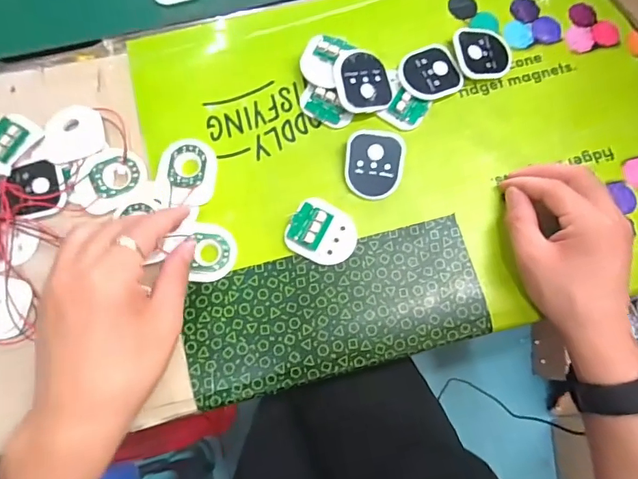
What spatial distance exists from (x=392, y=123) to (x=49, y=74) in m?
0.317

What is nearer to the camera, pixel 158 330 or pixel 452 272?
pixel 158 330

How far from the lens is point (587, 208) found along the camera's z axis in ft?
1.056

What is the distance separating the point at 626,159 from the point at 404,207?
0.698ft

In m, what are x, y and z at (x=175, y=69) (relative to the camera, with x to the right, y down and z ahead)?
(-0.133, -0.158, 0.407)

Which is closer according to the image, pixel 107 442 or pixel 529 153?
pixel 107 442

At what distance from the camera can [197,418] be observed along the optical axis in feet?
2.911

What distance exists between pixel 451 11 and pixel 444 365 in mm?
848

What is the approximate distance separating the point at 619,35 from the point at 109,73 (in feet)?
1.601

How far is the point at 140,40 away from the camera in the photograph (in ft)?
1.355

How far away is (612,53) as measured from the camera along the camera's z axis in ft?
1.384

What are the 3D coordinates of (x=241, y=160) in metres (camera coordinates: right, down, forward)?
(-0.068, -0.070, 0.388)

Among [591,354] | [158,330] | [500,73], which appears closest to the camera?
[158,330]

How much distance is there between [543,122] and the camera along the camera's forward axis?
411mm

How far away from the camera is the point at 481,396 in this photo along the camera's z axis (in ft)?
3.513

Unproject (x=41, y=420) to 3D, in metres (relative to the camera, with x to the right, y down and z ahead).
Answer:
(-0.149, 0.097, 0.236)

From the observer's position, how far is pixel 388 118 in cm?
39.8

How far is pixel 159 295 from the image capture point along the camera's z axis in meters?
0.273

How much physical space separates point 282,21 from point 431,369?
35.45 inches

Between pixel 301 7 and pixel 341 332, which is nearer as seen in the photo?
pixel 341 332

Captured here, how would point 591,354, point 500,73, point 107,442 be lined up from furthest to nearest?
1. point 500,73
2. point 591,354
3. point 107,442

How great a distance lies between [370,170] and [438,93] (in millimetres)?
97

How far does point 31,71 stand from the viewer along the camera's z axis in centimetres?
40.3
